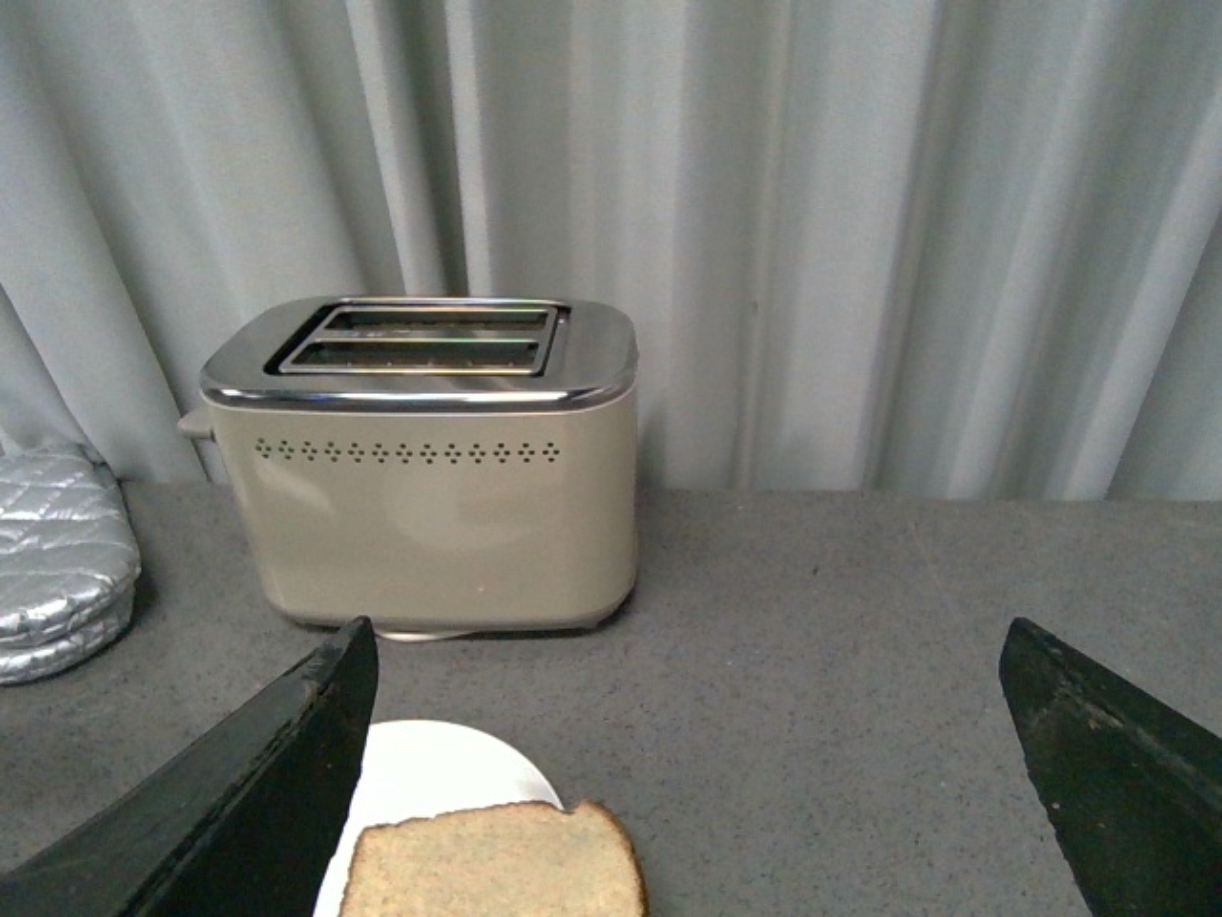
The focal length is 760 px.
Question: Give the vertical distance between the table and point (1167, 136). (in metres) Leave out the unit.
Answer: 0.281

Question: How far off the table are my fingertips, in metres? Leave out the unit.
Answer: 0.282

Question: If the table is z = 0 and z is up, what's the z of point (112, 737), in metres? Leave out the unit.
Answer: 0.000

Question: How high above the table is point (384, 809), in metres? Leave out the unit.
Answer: 0.000

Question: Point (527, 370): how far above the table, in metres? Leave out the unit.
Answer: 0.183

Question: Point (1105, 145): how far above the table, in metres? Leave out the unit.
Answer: 0.276

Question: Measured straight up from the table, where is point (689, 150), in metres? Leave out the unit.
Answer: 0.272

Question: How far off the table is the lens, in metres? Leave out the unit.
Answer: 0.353

